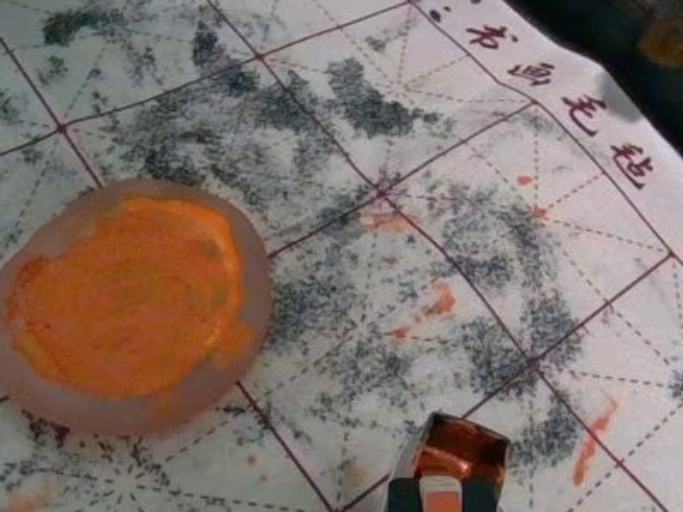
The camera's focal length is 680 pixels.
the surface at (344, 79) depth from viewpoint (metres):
0.34
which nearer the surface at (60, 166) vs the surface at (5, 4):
surface at (60, 166)
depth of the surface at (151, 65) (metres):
0.33
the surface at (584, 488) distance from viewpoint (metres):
0.24
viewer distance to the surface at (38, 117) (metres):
0.31
